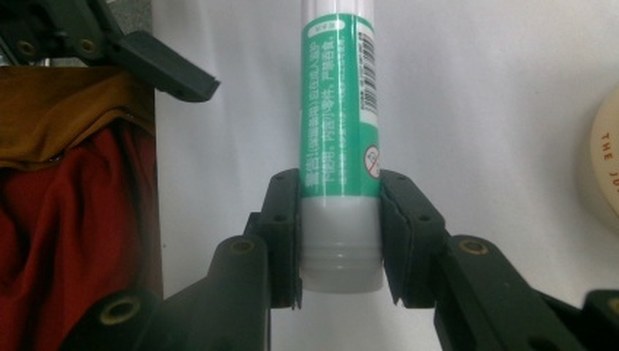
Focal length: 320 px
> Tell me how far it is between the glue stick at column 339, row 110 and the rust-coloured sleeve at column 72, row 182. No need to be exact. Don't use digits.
Twenty-eight centimetres.
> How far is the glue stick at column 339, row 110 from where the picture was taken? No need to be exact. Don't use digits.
Eight centimetres.
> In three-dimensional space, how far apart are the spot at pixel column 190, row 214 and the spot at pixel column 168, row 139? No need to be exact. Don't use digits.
Five centimetres.
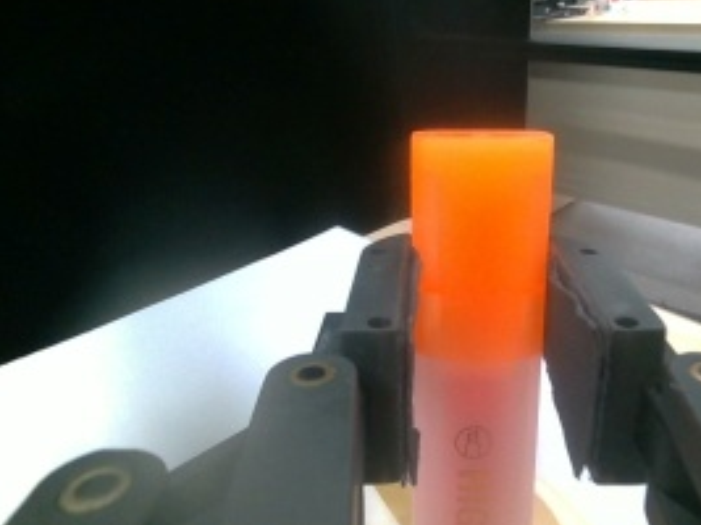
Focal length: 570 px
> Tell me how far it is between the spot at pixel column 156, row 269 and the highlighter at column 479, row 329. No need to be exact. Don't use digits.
Eighty-one centimetres.
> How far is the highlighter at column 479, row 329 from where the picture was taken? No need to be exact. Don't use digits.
Eight centimetres.
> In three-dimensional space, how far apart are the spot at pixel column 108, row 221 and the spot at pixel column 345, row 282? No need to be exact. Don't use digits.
Forty-two centimetres.
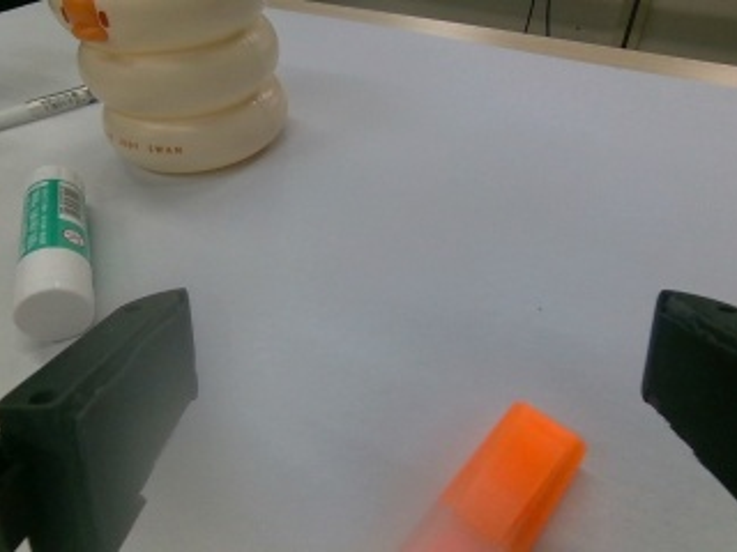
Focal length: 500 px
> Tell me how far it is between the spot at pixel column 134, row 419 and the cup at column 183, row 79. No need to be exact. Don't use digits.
Twenty-one centimetres.
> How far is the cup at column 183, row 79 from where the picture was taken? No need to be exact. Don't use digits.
Twenty-three centimetres.
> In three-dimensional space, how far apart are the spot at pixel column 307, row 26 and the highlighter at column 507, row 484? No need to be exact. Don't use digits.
Forty-three centimetres.
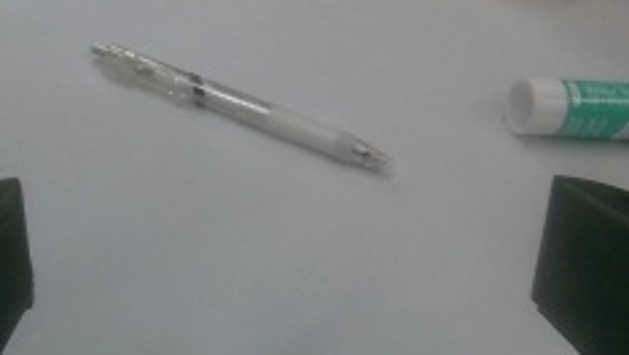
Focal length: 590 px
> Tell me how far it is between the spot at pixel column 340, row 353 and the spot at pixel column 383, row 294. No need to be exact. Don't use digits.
Three centimetres.
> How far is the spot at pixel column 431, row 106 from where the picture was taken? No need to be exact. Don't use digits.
Twenty-eight centimetres.
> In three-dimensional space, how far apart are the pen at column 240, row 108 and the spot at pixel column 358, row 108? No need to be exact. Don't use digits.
Six centimetres.
